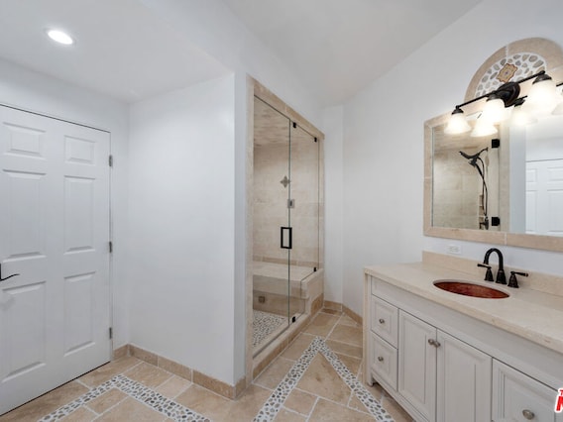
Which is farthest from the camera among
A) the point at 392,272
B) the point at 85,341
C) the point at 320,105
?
the point at 320,105

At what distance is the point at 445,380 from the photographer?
4.41ft

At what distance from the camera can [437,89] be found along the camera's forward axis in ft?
7.00

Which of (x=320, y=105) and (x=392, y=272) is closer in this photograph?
(x=392, y=272)

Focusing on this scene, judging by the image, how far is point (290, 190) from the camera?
3114mm

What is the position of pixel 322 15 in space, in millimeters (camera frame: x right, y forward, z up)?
(311, 1899, 1473)

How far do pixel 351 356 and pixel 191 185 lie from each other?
83.8 inches

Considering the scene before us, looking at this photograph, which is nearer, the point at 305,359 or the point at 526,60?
the point at 526,60

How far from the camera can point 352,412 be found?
1.71 meters

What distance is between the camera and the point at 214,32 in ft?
5.55

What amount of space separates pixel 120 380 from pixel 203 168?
6.09 feet

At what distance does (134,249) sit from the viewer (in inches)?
95.4

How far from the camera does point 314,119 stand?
3.28 m

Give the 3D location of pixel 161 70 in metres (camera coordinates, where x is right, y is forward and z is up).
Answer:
(-0.88, 1.86, 1.02)

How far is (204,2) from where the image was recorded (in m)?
1.62

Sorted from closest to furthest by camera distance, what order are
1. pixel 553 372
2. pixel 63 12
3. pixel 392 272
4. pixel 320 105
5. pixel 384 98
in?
pixel 553 372 < pixel 63 12 < pixel 392 272 < pixel 384 98 < pixel 320 105

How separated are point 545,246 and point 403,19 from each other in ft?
6.09

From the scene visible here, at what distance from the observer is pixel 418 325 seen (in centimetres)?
153

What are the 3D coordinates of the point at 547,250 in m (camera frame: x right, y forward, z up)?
(1.53, 1.43, -0.22)

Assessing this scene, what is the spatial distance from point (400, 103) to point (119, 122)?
8.97ft

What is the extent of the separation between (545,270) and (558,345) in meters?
0.78

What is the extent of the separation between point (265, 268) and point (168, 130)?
68.6 inches

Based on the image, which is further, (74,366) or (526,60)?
(74,366)
